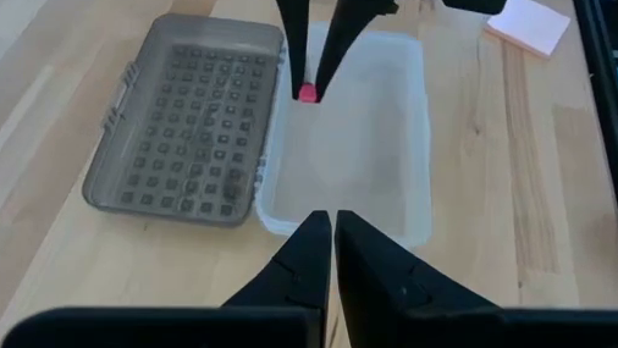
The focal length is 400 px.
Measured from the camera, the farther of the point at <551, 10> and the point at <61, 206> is the point at <551, 10>.
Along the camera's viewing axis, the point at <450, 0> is 21.3 centimeters out.
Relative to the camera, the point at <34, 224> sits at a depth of 31.3 centimeters.
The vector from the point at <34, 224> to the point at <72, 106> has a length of 12.1 centimeters.
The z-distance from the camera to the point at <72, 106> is 37.1 centimeters.
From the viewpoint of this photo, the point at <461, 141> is 38.6 centimeters away.
